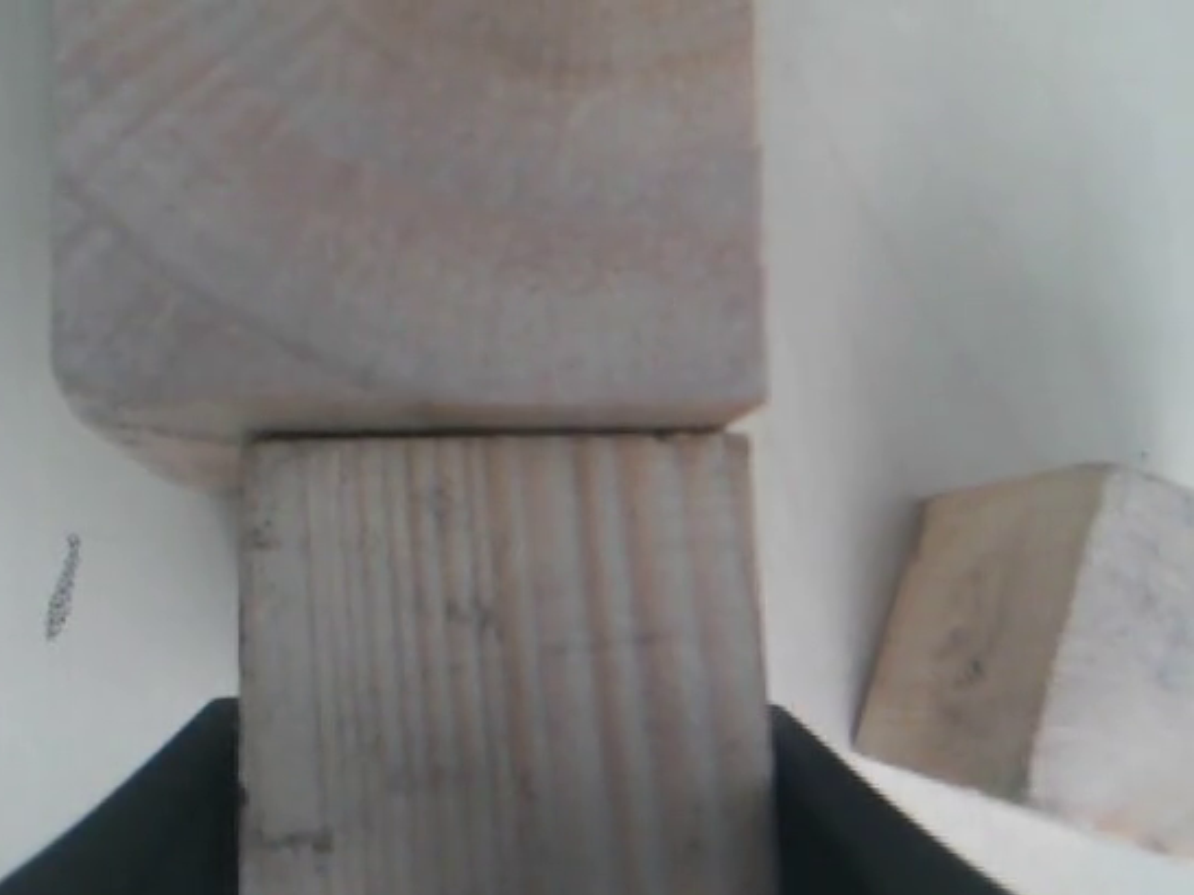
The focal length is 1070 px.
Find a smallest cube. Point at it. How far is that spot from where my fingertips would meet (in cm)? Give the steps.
Where the fingertips would meet: pixel (486, 767), depth: about 12.0 cm
Smallest cube: pixel (1050, 657), depth: about 11.6 cm
Ahead = object depth - fingertip depth = 11.6 - 12.0 = -0.4 cm
Right of the fingertips: about 6.0 cm
Down from the fingertips: about -1.3 cm
Distance = sqrt(ahead^2 + right^2 + down^2) = sqrt((-0.4)^2 + 6.0^2 + (-1.3)^2) = 6.2 cm
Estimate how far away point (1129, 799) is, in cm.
11.4
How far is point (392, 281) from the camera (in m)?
0.08
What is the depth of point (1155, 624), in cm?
11.6
